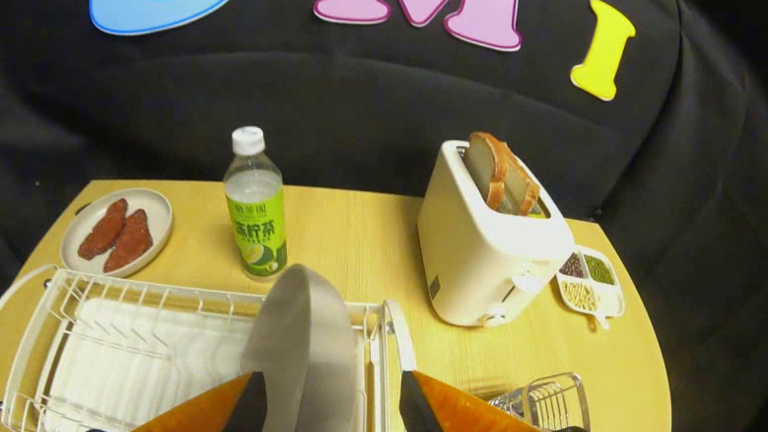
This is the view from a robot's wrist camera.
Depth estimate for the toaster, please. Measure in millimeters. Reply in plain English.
The distance between the camera and the toaster comes out to 260 mm.
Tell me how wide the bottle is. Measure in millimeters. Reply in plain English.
The width across the bottle works out to 53 mm.
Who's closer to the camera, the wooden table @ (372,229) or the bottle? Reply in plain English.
In the comparison between the wooden table and the bottle, the closer to the camera is the bottle.
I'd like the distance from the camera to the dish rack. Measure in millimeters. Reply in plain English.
Seen from the camera, the dish rack lies at a depth of 266 mm.
